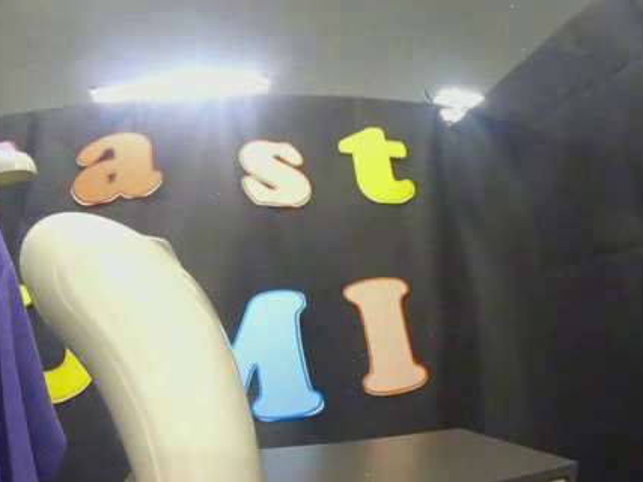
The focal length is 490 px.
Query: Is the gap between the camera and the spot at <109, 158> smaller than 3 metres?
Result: yes
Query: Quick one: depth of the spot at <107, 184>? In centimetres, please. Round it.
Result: Roughly 114 centimetres.
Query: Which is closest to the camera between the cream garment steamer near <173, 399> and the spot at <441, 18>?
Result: That would be the cream garment steamer near <173, 399>.
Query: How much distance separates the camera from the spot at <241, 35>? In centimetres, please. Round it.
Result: Depth: 261 centimetres.
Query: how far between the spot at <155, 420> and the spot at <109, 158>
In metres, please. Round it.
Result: 1.22 metres
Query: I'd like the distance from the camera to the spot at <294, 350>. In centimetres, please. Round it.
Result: Maybe 102 centimetres.
